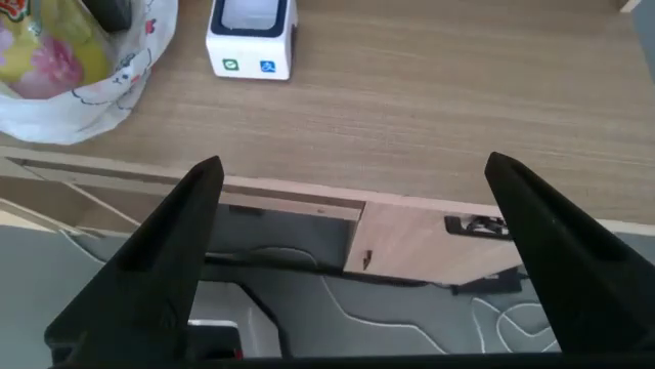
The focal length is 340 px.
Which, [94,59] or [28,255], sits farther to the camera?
[28,255]

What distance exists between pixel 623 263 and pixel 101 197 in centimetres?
79.9

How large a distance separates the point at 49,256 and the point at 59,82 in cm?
90.8

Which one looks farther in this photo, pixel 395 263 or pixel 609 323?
pixel 395 263

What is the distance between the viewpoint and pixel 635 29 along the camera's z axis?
0.480 metres

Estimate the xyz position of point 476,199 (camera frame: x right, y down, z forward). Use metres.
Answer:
(0.163, 0.018, 0.363)

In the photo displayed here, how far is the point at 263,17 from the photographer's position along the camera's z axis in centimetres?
39.0

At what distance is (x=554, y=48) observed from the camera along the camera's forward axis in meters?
0.459

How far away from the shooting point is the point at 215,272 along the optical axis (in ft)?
3.350

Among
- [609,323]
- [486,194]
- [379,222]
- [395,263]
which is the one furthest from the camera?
[395,263]

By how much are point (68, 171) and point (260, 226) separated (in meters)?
0.643

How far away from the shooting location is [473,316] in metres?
1.019

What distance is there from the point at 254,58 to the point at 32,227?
1106 mm

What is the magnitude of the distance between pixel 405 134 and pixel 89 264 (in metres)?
1.063

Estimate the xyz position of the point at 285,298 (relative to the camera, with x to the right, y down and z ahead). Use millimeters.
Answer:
(-124, 351, 1010)

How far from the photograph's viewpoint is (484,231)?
45.1 centimetres

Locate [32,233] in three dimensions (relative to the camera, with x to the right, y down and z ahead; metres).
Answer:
(-0.921, 0.160, 1.043)

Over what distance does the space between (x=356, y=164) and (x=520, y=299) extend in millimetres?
975

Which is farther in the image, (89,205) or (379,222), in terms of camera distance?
(89,205)

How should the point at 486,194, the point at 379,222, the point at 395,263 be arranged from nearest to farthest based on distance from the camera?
the point at 486,194 → the point at 379,222 → the point at 395,263

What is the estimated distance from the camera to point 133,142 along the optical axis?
0.377 m

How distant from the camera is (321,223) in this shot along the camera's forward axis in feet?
3.587

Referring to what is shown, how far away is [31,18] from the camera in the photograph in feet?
1.110
